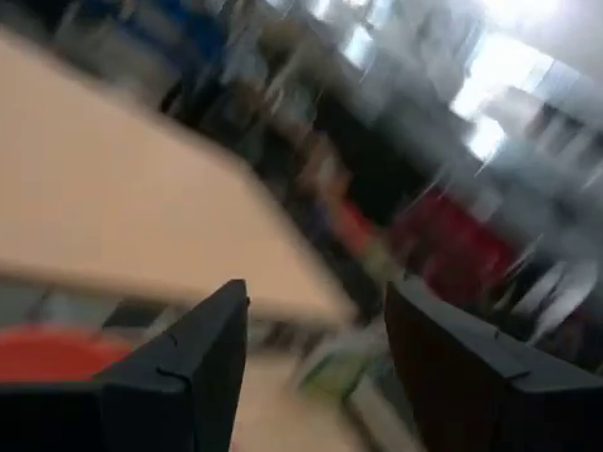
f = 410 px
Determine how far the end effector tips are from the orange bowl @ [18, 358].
From the fingertips, the distance to the orange bowl @ [18, 358] comes to 30.8 cm.
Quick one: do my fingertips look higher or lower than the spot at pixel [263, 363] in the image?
In the image, the fingertips appear higher than the spot at pixel [263, 363].
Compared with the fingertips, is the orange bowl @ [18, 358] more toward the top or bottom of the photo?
The orange bowl @ [18, 358] is nearer the bottom of the photo than the fingertips.
